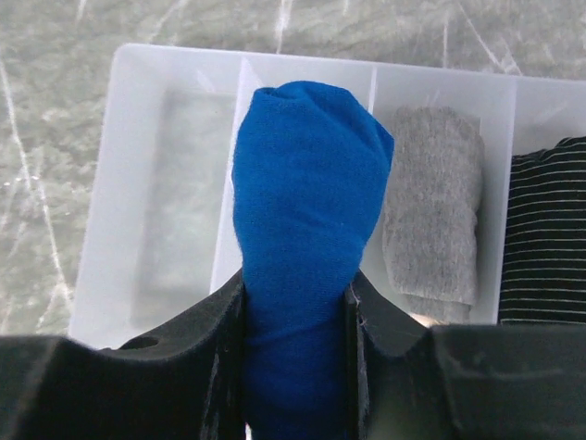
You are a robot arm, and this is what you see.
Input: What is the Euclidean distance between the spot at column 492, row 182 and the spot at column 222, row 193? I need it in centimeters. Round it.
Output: ~17 cm
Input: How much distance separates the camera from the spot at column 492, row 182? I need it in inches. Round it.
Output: ~8 in
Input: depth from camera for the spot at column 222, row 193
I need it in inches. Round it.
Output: ~11 in
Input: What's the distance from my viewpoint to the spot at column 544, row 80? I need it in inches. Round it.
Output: ~8 in
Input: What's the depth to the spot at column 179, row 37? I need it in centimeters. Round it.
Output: ~29 cm
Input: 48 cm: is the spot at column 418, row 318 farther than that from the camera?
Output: No
